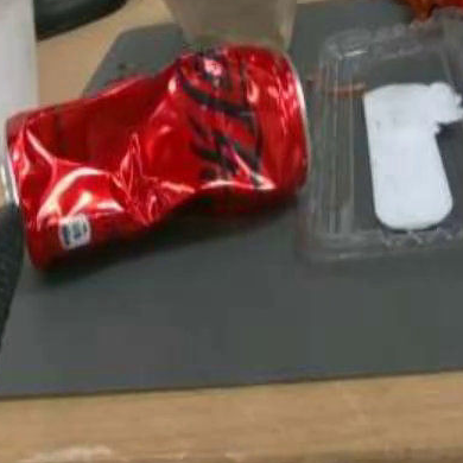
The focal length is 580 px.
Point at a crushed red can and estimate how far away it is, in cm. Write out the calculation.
Pixel: (209, 132)
Opposite edges: (6, 190), (304, 108)
Size in the image = sqrt((304 - 6)^2 + (190 - 108)^2) = 309 px
Actual size: about 13.4 cm
Depth = focal length * actual size / size in the image = 580 * 13.4 / 309 = 25.2 cm
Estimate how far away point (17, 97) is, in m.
0.390
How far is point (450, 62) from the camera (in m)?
0.363
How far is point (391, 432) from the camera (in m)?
0.181
